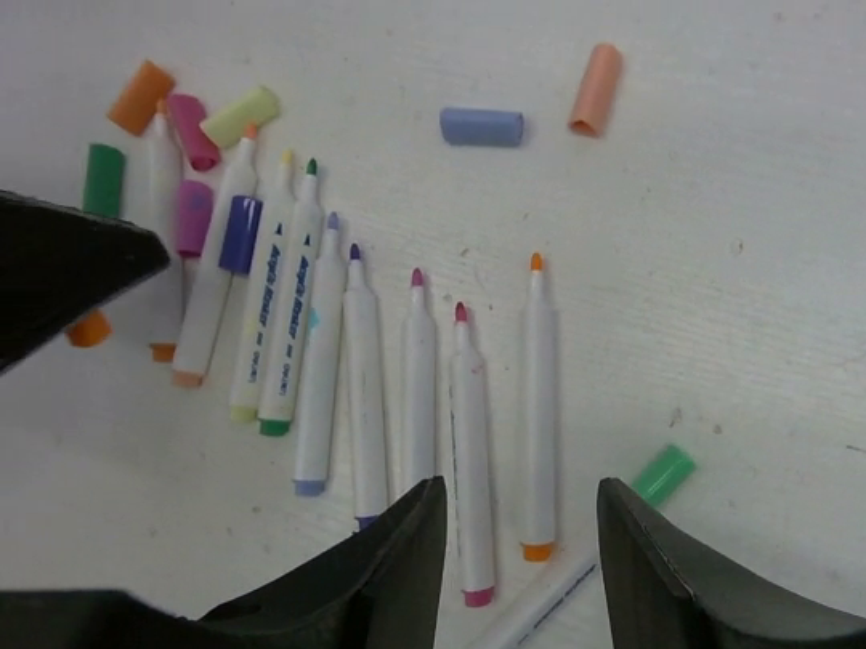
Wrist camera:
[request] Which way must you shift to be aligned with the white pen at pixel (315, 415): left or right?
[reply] left
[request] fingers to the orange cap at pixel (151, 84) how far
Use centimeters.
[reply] 24.7
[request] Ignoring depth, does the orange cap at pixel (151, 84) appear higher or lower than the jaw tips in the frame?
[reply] higher
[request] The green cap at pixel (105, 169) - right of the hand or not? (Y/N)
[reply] N
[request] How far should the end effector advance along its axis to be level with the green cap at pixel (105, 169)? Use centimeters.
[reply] 16.4
